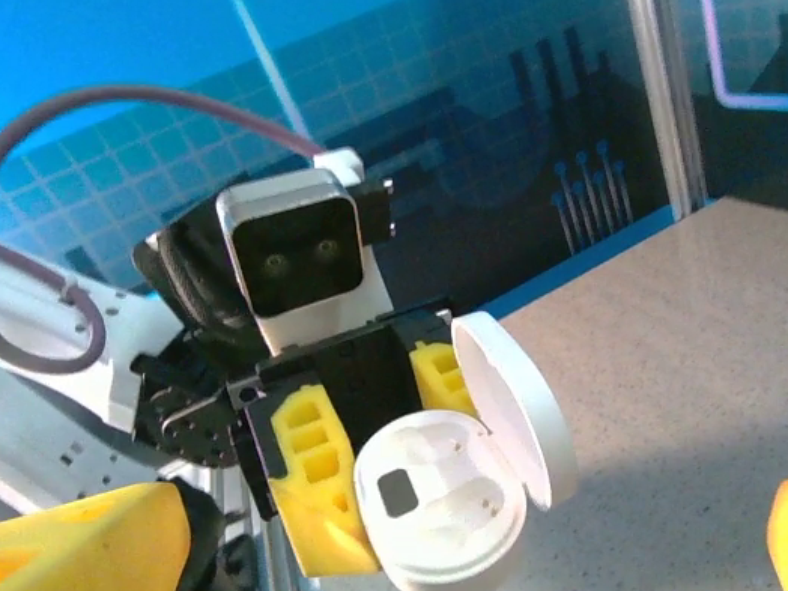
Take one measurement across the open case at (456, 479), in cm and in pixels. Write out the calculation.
Actual size ≈ 6.0 cm
Opposite edges: (385, 572), (539, 372)
Size in the image = sqrt((539 - 385)^2 + (572 - 372)^2) = 252 px
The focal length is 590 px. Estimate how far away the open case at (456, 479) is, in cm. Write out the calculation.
Depth = focal length * actual size / size in the image = 590 * 6.0 / 252 = 14.0 cm
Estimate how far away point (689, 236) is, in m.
0.81
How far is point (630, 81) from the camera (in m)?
0.85
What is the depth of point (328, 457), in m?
0.17
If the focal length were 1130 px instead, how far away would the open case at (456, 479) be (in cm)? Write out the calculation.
Depth = focal length * actual size / size in the image = 1130 * 6.0 / 252 = 26.9 cm
